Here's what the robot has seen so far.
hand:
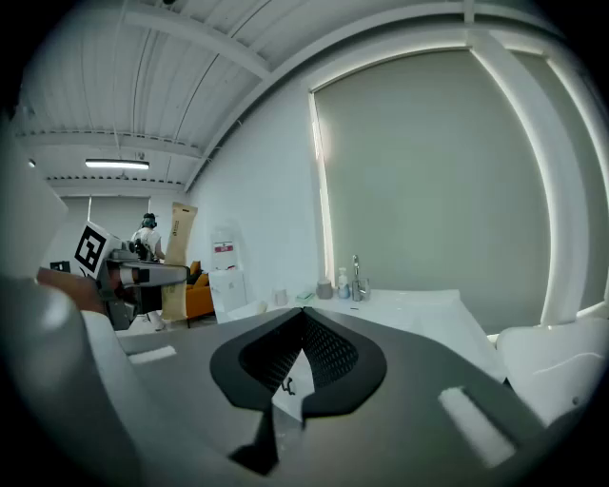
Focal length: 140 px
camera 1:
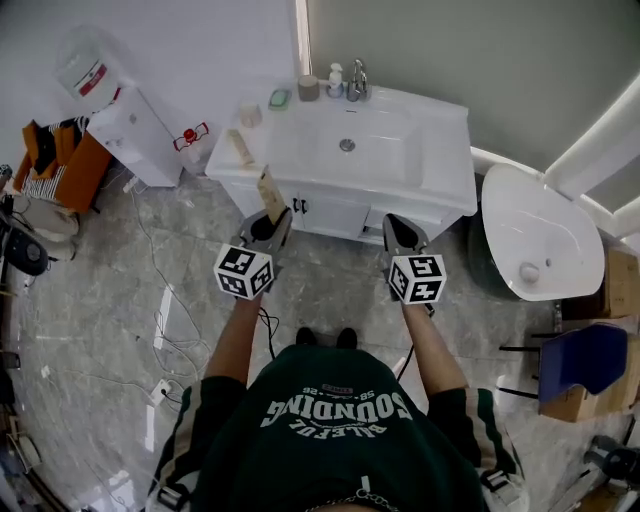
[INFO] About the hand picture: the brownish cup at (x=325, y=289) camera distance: 74.7 cm.
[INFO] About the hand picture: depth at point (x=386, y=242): 77.5 cm.
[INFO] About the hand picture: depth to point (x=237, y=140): 156.1 cm.
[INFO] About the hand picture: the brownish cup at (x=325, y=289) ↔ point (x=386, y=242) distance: 44.6 cm.
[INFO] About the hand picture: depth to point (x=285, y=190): 104.4 cm.
